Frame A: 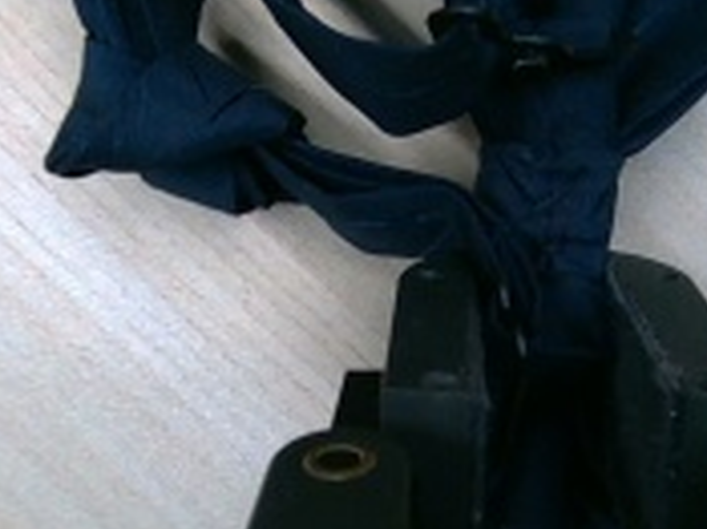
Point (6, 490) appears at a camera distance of 12.3 centimetres.
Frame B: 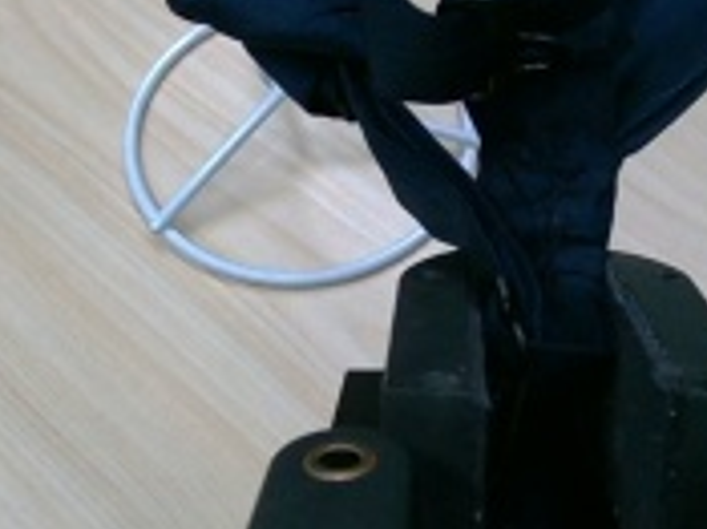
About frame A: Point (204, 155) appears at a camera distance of 9.1 centimetres.
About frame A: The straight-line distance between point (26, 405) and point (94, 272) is 2.0 centimetres.
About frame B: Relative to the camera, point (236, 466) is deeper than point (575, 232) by 20.2 centimetres.
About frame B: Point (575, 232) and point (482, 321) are 1.4 centimetres apart.
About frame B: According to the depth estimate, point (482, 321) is 9.4 centimetres from the camera.
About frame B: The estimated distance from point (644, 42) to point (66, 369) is 26.5 centimetres.
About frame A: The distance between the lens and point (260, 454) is 12.0 centimetres.
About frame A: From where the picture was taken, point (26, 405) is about 12.2 centimetres away.
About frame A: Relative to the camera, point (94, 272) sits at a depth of 12.1 centimetres.
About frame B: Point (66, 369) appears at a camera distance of 31.5 centimetres.
